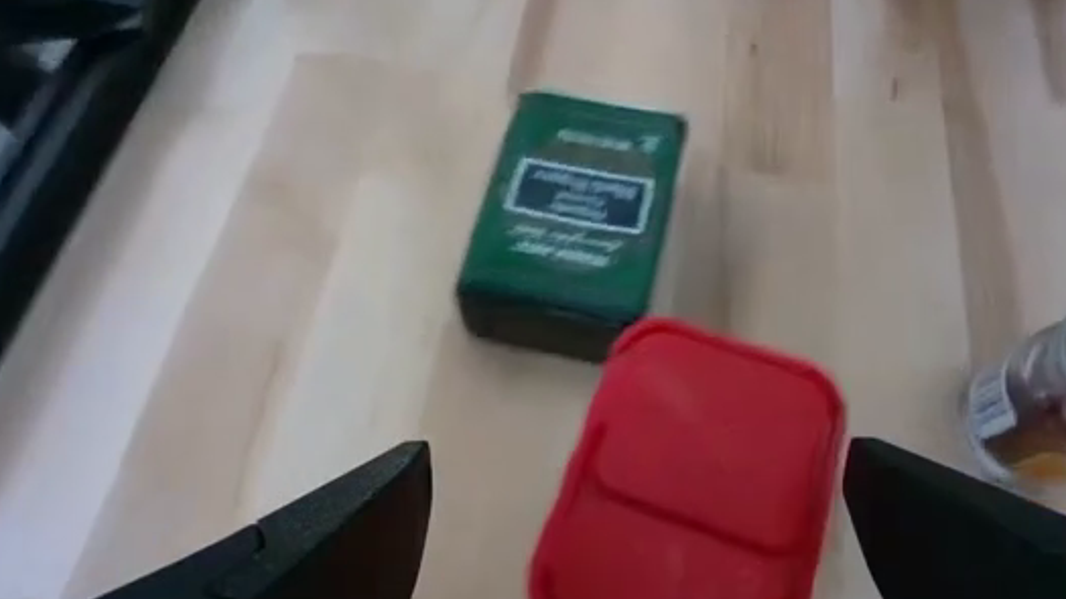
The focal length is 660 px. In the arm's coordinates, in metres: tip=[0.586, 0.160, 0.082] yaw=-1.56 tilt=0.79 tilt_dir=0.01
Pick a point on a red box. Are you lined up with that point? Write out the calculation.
Red box: pixel (681, 545)
Where the gripper would land if it went straight down: (637, 478)
Gap right in the picture ≈ 0.008 m
Gap up in the picture ≈ -0.012 m
Picture right, in the arm's axes = (cos(yaw), sin(yaw)) = (cos(-1.56), sin(-1.56)) = (0.011, -1.000)
Picture up, in the arm's axes = (-sin(yaw), cos(yaw)) = (1.000, 0.011)
Move = gap right × picture right + gap up × picture up = 0.008 × (0.011, -1.000) + (-0.012) × (1.000, 0.011) = (-0.012, -0.008) m
Target = tip + move = (0.586, 0.160) + (-0.012, -0.008) = (0.574, 0.152) m
Distance to move = √((-0.012)² + (-0.008)²) = 0.014 m
Lined up (within 0.02 m)? 0.014 < 0.02, so yes
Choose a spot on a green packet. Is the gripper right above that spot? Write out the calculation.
Green packet: pixel (567, 240)
Where the gripper would land if it went straight down: (637, 478)
Gap right in the picture ≈ -0.014 m
Gap up in the picture ≈ 0.085 m
Picture right, in the arm's axes = (cos(yaw), sin(yaw)) = (cos(-1.56), sin(-1.56)) = (0.011, -1.000)
Picture up, in the arm's axes = (-sin(yaw), cos(yaw)) = (1.000, 0.011)
Move = gap right × picture right + gap up × picture up = -0.014 × (0.011, -1.000) + 0.085 × (1.000, 0.011) = (0.085, 0.015) m
Target = tip + move = (0.586, 0.160) + (0.085, 0.015) = (0.671, 0.175) m
Distance to move = √(0.085² + 0.015²) = 0.086 m
Lined up (within 0.02 m)? 0.086 ≥ 0.02, so no
